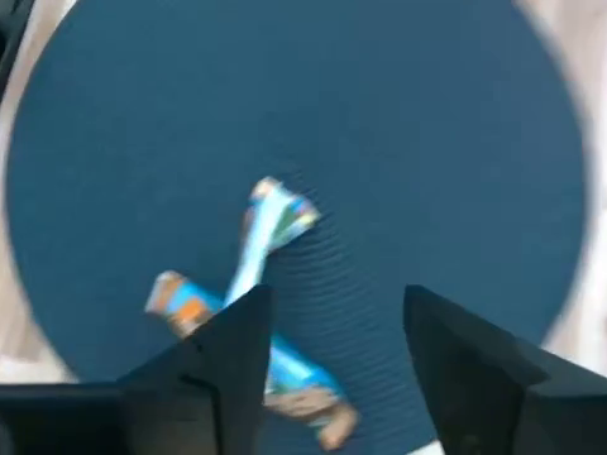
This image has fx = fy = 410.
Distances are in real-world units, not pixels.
* **distance from the spot at pixel (412, 300) to the spot at pixel (214, 192):** 19.0 centimetres
* **distance from the spot at pixel (383, 96) to the spot at pixel (405, 111):** 1.8 centimetres
* **the spot at pixel (501, 119) distance to camera:** 26.7 centimetres
* **the spot at pixel (348, 364) range from camera:** 24.3 centimetres
* **distance between the spot at pixel (385, 315) and the spot at pixel (348, 364):** 3.7 centimetres
* **the spot at pixel (385, 315) depth value:** 24.8 centimetres
* **the spot at pixel (412, 300) or the spot at pixel (214, 192) farther away:** The spot at pixel (214, 192)
* **the spot at pixel (383, 96) depth value:** 27.4 centimetres
